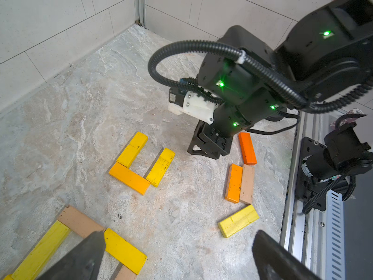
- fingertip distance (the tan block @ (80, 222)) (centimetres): 28
